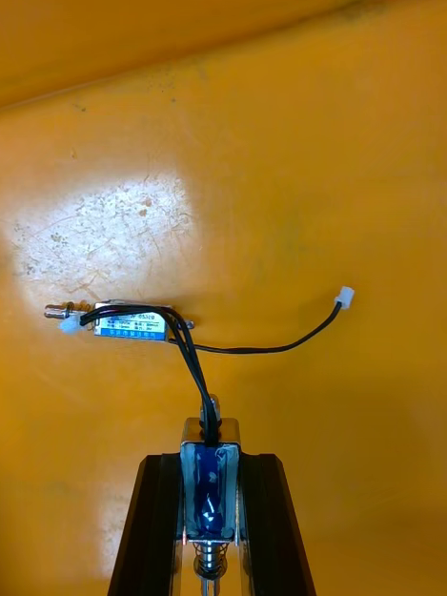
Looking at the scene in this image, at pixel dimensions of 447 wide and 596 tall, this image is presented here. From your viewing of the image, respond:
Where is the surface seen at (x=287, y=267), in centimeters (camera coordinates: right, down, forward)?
(2.7, -1.3, 15.9)

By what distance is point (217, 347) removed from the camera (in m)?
0.164

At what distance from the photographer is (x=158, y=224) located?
6.20 inches

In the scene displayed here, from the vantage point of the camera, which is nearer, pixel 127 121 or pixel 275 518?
pixel 275 518

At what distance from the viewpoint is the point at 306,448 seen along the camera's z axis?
0.553ft

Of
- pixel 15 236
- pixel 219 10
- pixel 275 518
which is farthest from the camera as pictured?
pixel 15 236

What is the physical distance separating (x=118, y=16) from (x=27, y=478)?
195 mm

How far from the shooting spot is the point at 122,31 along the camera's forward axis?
0.427 ft

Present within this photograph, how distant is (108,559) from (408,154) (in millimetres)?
225

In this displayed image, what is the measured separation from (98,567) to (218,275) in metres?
0.150

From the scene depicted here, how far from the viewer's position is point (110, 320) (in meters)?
0.147

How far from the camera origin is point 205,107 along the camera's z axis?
15.2cm

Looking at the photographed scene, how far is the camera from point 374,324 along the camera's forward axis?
16.1 centimetres

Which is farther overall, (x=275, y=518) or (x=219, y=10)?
(x=219, y=10)

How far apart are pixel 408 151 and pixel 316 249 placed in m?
0.054

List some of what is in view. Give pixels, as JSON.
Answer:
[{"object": "black cable", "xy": [270, 350]}]

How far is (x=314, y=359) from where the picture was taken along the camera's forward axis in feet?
0.537

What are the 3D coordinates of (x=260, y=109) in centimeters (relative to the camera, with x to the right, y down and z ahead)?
(1.5, -7.7, 15.2)
